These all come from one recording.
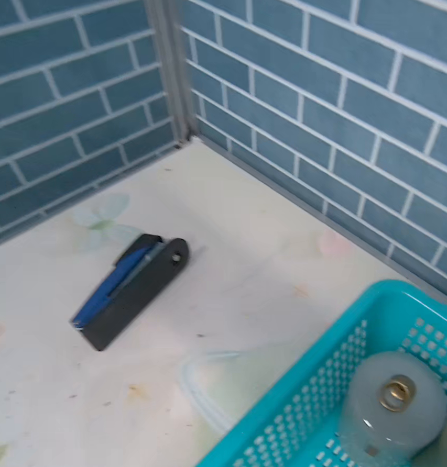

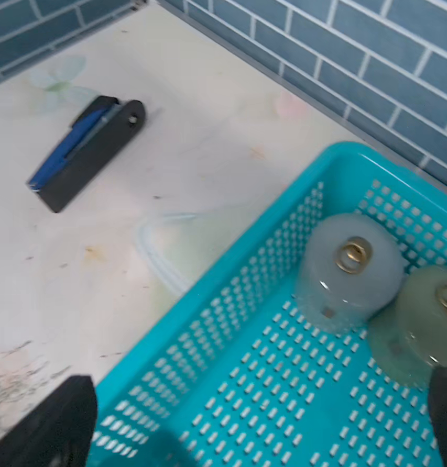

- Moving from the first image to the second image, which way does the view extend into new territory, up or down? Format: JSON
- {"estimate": "down"}
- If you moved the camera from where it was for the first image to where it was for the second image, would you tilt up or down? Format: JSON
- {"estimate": "down"}
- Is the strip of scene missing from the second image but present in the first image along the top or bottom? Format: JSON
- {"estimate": "top"}
